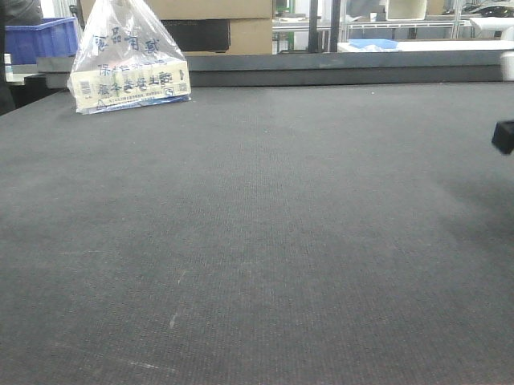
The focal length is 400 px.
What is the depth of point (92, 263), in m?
0.325
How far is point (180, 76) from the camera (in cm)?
87.4
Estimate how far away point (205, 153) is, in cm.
57.1
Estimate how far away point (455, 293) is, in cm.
28.1
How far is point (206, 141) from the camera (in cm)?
62.5
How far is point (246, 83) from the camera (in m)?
1.041
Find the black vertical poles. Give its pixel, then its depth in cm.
(312, 20), 206.5 cm
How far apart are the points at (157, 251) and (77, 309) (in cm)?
8.2
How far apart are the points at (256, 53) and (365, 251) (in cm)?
81.6
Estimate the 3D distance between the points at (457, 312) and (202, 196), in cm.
27.2
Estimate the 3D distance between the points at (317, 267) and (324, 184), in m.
0.171
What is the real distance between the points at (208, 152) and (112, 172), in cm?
13.9
